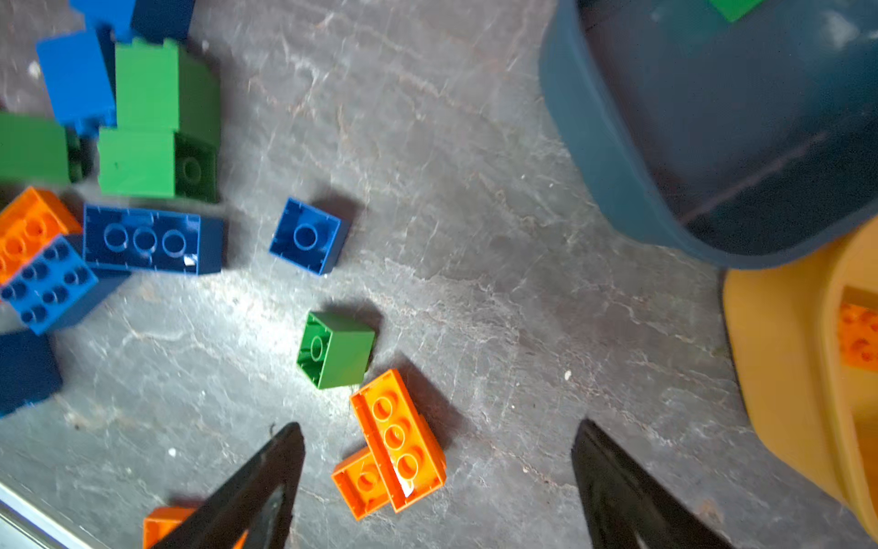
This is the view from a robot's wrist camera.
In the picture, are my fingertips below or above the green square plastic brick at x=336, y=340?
Below.

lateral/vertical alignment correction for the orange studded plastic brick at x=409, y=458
1.2 cm left / 8.8 cm down.

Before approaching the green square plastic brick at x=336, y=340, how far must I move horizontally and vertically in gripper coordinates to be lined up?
5.1 cm left / 2.1 cm down.

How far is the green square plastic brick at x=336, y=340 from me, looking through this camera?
16.8 cm.

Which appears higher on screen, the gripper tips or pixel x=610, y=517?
The gripper tips.

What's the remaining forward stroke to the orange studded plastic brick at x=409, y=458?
5.2 cm.

